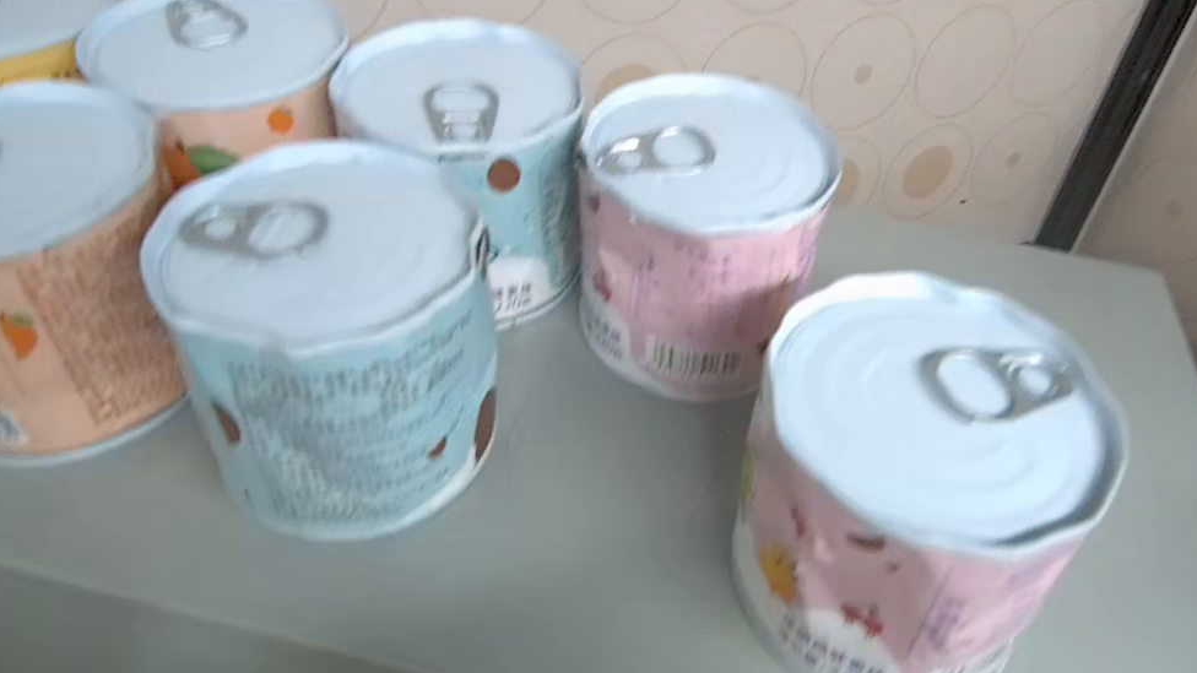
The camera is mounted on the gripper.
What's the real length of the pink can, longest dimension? ~9.6 centimeters
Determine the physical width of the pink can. ~6.6 centimeters
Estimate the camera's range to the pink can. ~15.7 centimeters
